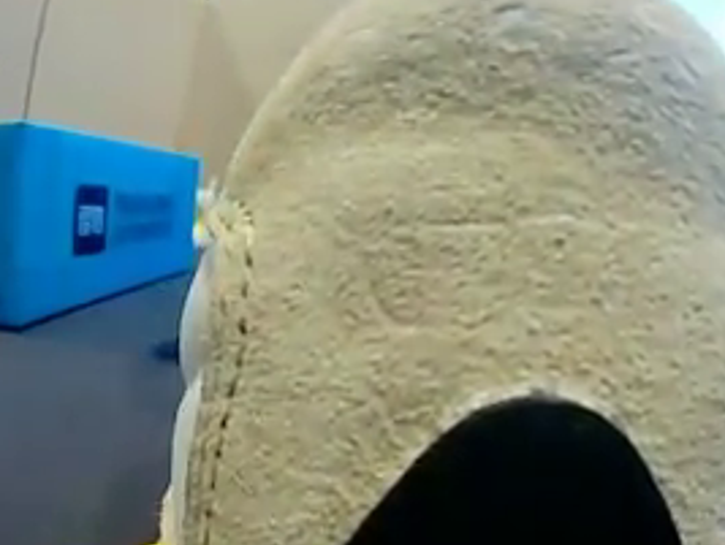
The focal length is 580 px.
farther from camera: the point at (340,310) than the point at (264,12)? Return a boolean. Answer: False
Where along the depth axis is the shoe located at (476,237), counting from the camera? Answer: About 54mm
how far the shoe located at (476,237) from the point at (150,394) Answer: About 250mm
